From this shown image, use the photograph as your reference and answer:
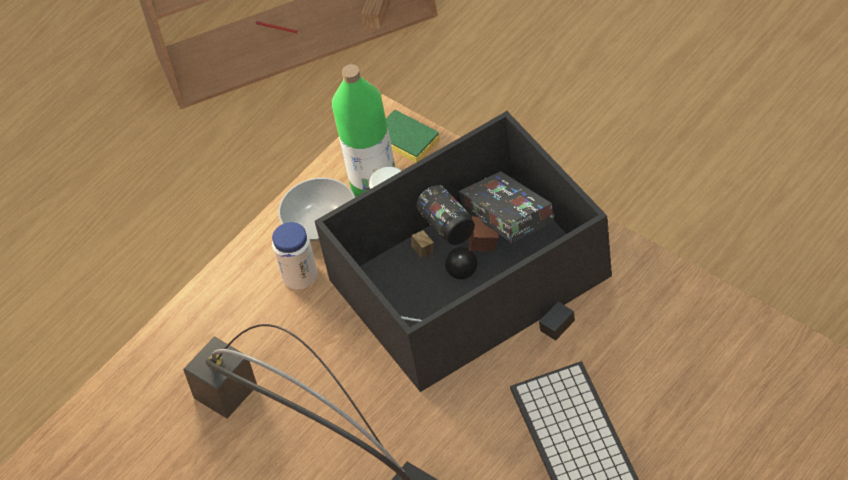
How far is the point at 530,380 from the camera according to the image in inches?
139.58

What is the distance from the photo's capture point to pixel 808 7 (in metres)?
5.027

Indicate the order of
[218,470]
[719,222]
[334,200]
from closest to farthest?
[218,470], [334,200], [719,222]

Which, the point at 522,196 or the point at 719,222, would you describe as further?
the point at 719,222

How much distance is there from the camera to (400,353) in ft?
11.660

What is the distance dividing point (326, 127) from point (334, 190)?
3.769 ft

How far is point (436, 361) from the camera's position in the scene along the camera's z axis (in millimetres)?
3539

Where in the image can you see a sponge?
(410, 136)

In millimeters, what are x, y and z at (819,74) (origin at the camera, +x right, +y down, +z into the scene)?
(916, -383, 4894)

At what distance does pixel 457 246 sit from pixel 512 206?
0.570 ft

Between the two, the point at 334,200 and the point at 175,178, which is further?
the point at 175,178

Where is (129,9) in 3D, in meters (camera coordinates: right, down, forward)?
(-0.738, -0.577, 5.290)

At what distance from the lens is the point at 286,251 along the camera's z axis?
365.0cm

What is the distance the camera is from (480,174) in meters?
3.774

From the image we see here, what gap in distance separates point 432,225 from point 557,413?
0.408 meters

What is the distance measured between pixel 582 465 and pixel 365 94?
2.447ft

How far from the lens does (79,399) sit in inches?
143.58

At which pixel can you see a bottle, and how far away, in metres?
[361,129], 3.677 metres

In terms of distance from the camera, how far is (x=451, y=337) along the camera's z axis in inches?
138.49
